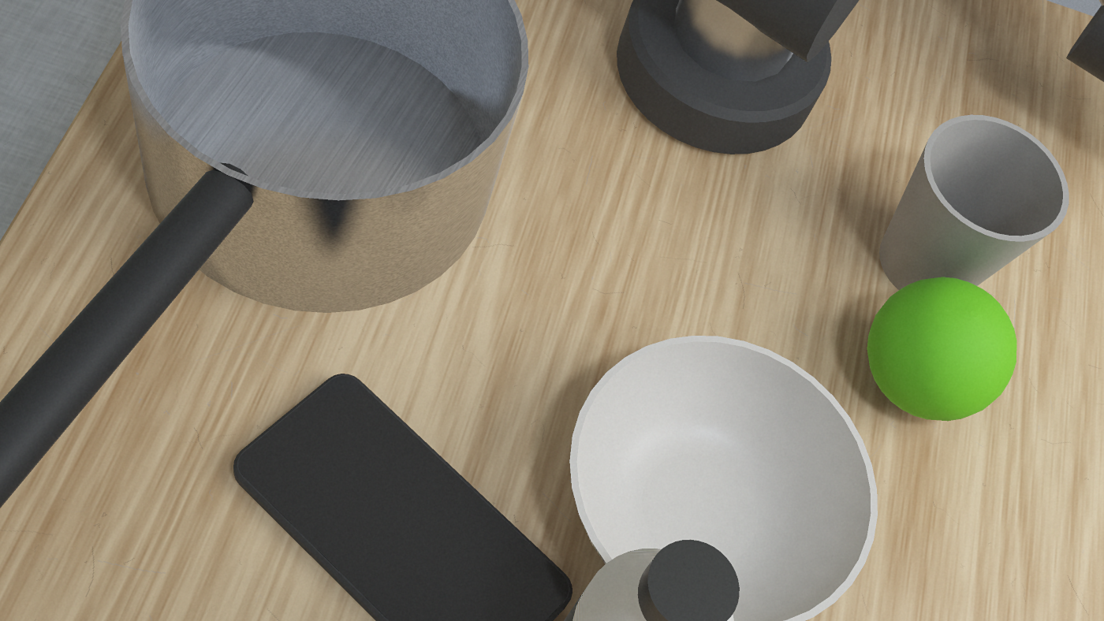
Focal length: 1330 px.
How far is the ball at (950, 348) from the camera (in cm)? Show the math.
Physical size ≈ 6.4 cm
Opposite edges: (867, 345), (1015, 351)
Apparent size = sqrt((1015 - 867)^2 + (351 - 345)^2) = 148 px
Depth = focal length * physical size / apparent size = 1330 * 6.4 / 148 = 57.5 cm
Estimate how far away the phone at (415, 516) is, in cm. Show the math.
Physical size ≈ 6.9 cm
Opposite edges: (345, 590), (457, 472)
Apparent size = sqrt((457 - 345)^2 + (590 - 472)^2) = 163 px
Depth = focal length * physical size / apparent size = 1330 * 6.9 / 163 = 56.3 cm
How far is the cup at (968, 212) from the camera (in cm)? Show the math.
Physical size ≈ 6.3 cm
Opposite edges: (908, 184), (1035, 243)
Apparent size = sqrt((1035 - 908)^2 + (243 - 184)^2) = 140 px
Depth = focal length * physical size / apparent size = 1330 * 6.3 / 140 = 59.9 cm
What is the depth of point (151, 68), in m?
0.600
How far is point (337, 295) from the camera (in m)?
0.590
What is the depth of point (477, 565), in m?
0.549
